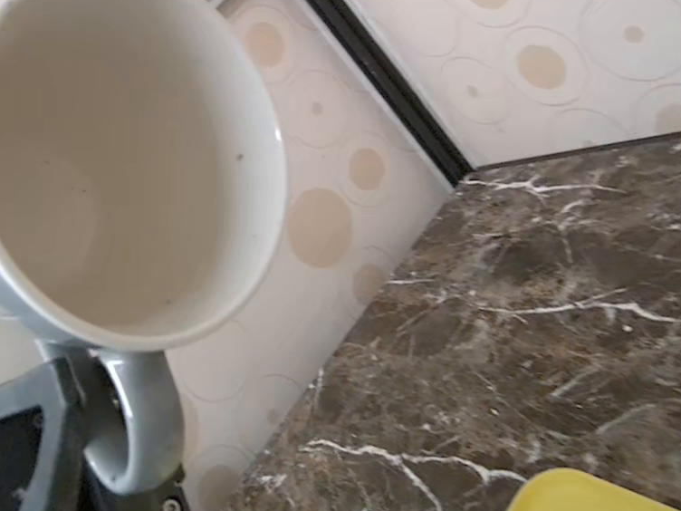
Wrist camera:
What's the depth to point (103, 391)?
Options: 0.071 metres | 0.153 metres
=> 0.153 metres
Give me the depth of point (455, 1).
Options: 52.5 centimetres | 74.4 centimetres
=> 74.4 centimetres
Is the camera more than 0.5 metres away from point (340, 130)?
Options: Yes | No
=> Yes
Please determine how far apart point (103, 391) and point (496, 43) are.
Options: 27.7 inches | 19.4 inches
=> 27.7 inches
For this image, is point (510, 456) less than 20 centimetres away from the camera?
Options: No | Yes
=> No
